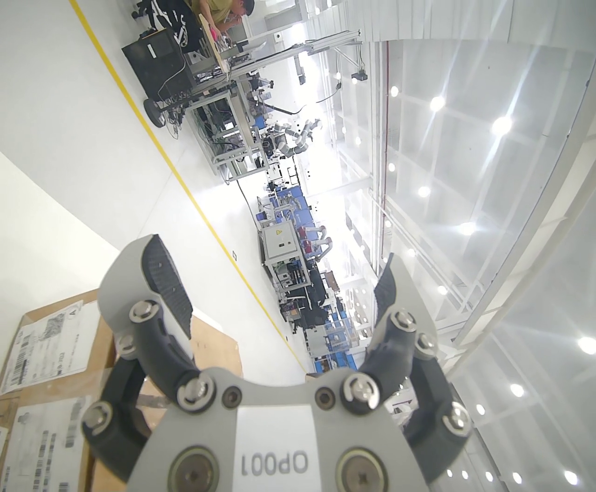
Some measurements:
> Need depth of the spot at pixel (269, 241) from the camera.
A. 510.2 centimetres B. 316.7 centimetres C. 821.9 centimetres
A. 510.2 centimetres
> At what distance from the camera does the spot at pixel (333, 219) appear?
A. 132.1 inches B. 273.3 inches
B. 273.3 inches
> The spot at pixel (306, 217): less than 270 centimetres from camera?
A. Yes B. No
B. No
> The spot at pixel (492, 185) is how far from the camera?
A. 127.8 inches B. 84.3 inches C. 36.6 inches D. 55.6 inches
A. 127.8 inches
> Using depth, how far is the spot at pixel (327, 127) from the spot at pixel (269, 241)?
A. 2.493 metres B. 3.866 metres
B. 3.866 metres
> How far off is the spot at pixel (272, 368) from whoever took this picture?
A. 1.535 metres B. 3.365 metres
B. 3.365 metres
